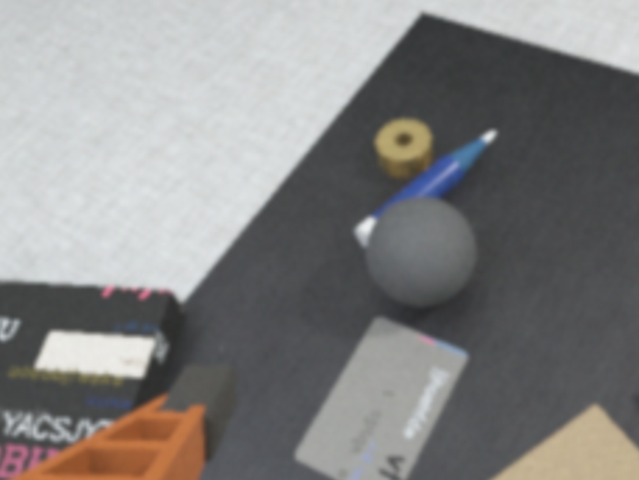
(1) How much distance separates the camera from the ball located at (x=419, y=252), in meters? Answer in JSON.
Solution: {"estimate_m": 0.373}
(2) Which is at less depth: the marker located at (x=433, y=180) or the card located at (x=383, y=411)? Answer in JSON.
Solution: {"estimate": "card"}
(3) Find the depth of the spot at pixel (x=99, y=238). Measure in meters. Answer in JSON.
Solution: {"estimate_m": 0.485}
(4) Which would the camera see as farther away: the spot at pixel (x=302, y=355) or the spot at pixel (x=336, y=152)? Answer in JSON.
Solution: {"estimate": "spot at pixel (x=336, y=152)"}
